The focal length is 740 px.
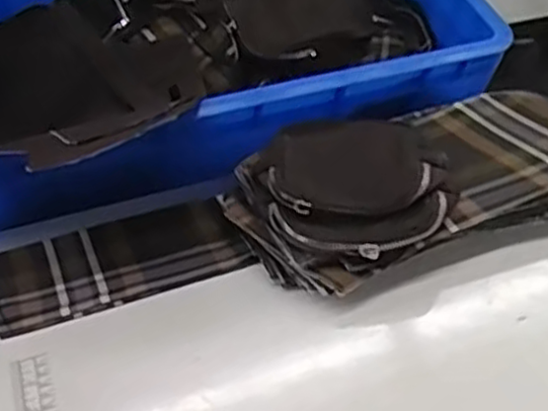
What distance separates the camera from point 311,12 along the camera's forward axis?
72.9 cm

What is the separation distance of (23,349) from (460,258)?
0.30m

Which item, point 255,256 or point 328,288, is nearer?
point 328,288

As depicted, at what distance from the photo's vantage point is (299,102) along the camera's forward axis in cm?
63.7

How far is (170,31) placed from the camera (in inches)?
28.53

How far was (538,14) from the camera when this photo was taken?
1.04 metres

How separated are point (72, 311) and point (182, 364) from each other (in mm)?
88

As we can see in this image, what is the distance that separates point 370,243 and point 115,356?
0.591 feet

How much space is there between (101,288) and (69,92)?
237 mm

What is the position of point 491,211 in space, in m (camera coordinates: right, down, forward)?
(0.154, 0.005, 0.524)

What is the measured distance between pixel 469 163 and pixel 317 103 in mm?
147

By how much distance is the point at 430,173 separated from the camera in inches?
21.11

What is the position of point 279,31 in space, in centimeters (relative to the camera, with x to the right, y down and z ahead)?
(0.6, -17.2, 72.6)

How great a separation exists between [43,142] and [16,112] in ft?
0.48

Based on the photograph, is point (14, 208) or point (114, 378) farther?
point (14, 208)

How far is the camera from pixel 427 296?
0.49 metres

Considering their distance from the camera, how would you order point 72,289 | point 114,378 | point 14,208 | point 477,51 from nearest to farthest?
point 114,378 → point 72,289 → point 14,208 → point 477,51

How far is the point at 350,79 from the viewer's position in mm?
641

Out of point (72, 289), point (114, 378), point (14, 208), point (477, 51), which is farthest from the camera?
point (477, 51)

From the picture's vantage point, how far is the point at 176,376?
0.46m

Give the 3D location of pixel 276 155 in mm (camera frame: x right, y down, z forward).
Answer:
(2, -39, 573)

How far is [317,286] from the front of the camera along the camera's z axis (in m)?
0.49

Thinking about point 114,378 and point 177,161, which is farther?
point 177,161
